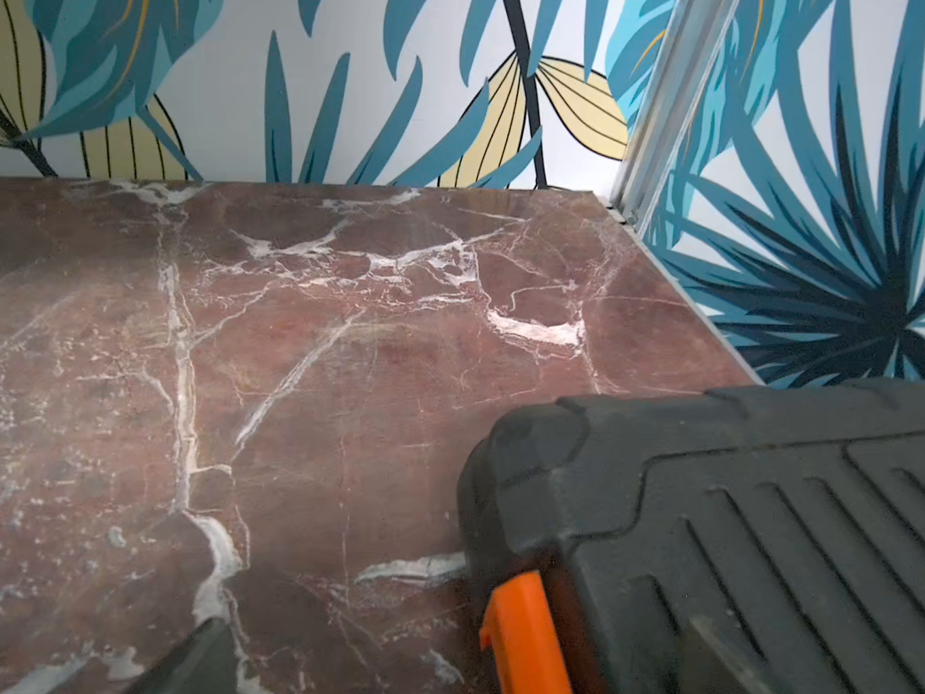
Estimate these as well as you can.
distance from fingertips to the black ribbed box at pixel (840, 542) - 11.1 cm.
